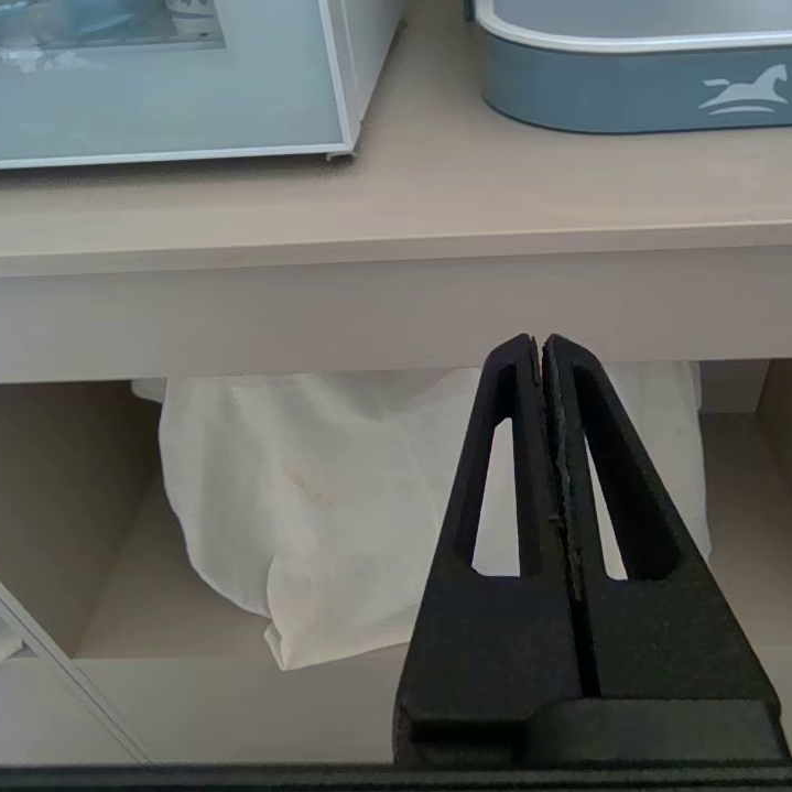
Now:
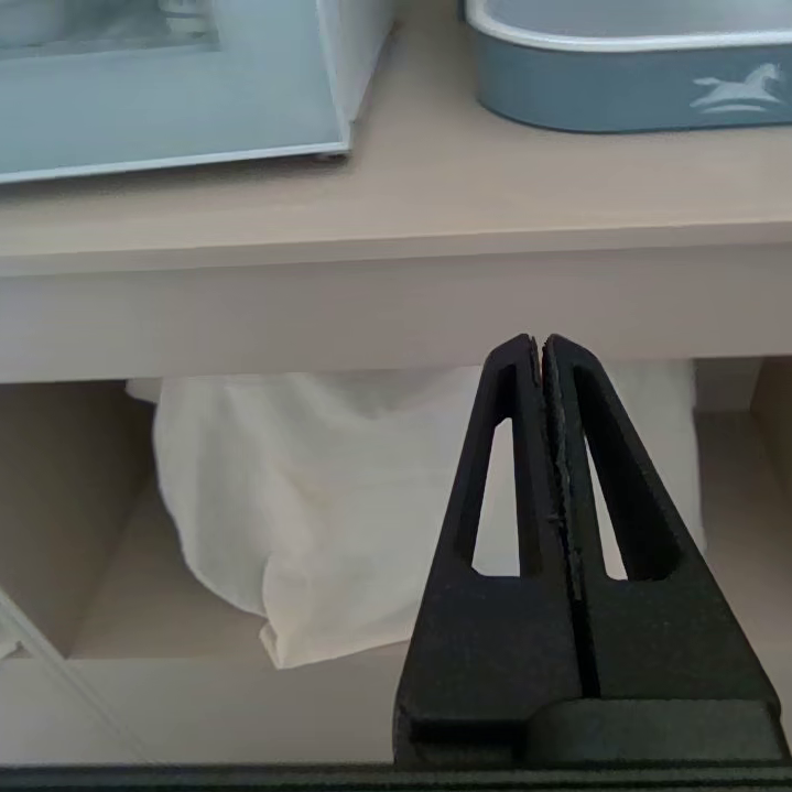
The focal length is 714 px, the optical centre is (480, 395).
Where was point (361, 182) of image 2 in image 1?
[369, 182]
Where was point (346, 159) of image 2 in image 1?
[352, 159]
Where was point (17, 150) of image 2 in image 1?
[23, 150]
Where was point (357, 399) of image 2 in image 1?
[362, 400]
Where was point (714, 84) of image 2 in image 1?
[724, 85]
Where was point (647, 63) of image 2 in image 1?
[655, 64]
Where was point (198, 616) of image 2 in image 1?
[203, 616]
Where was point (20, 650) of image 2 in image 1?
[25, 649]
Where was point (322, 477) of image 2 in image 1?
[327, 478]
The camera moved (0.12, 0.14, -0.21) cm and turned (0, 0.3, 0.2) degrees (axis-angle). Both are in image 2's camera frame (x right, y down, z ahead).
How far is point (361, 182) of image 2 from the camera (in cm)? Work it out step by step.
Match in image 1: (369, 182)
Lens distortion: small
Corrected for the turn = (369, 182) rotated by (0, -0.3, -0.2) degrees = (364, 182)
Shift in x = 364 - 361 = 3 px, too small to triangulate
Estimated depth ≈ 44.8 cm
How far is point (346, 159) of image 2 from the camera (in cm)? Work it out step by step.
Match in image 1: (352, 159)
Lens distortion: small
Corrected for the turn = (352, 159) rotated by (0, -0.3, -0.2) degrees = (347, 159)
Shift in x = 347 - 346 = 1 px, too small to triangulate
Estimated depth ≈ 47.5 cm
